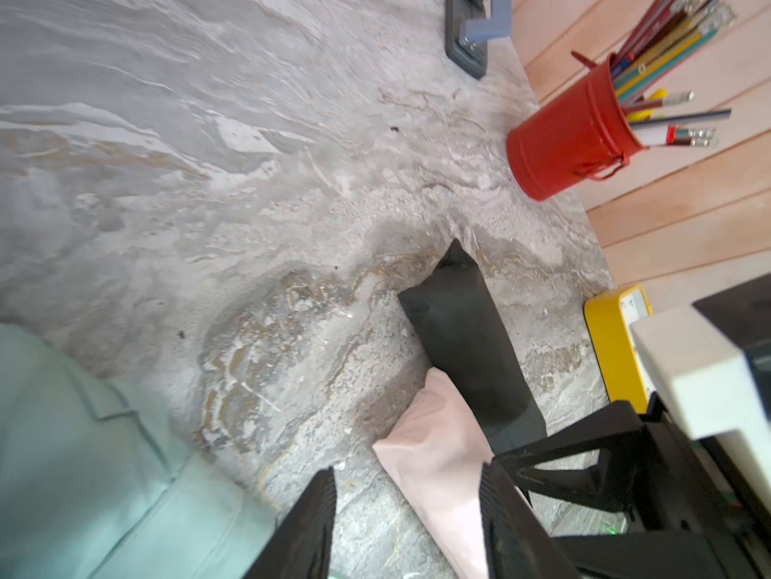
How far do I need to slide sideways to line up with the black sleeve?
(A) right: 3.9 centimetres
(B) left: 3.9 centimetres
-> A
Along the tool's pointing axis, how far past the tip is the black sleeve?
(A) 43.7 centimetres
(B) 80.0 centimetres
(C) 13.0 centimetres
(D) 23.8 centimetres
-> C
